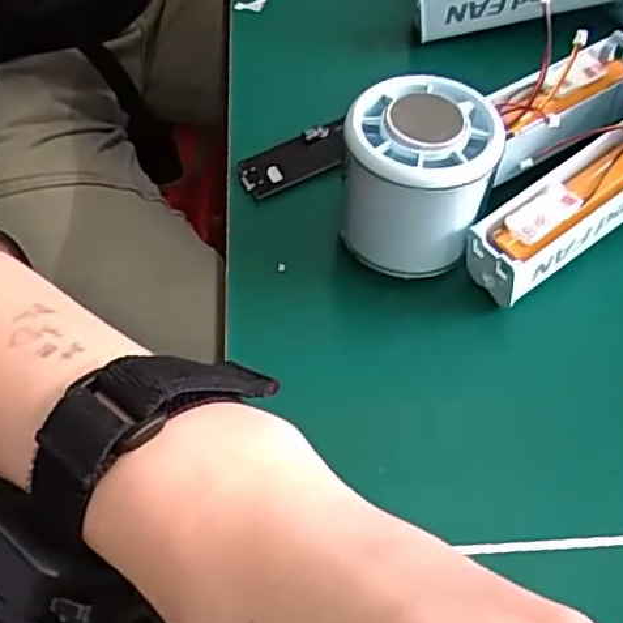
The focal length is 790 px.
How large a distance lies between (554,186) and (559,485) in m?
0.11

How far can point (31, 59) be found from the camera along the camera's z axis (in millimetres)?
643

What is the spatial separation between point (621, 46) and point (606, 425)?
0.576 feet

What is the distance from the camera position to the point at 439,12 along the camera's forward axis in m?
0.39

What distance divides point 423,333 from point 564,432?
0.215 feet

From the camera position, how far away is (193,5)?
770mm

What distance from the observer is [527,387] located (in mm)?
298

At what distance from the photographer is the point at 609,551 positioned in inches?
10.27

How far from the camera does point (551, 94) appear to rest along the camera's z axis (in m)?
0.33

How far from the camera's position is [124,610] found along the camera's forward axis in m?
0.21

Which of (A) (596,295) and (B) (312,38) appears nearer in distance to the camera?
(A) (596,295)

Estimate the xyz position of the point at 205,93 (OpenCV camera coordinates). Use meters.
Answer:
(-0.101, -0.207, 0.761)

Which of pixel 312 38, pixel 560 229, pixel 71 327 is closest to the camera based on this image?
pixel 71 327

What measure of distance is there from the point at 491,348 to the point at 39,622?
0.626 ft

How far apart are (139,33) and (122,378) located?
1.790 ft

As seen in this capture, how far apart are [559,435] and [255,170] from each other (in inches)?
6.82

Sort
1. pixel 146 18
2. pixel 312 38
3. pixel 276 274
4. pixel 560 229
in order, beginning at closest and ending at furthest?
pixel 560 229, pixel 276 274, pixel 312 38, pixel 146 18

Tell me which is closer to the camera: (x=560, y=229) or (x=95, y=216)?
(x=560, y=229)

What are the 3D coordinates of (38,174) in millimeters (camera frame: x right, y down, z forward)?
(-194, -97, 566)

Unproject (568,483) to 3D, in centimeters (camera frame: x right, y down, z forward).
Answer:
(9.0, 6.1, 27.7)

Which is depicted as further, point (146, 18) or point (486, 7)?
point (146, 18)

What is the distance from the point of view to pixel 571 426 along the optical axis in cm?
29.0

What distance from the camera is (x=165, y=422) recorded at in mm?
198
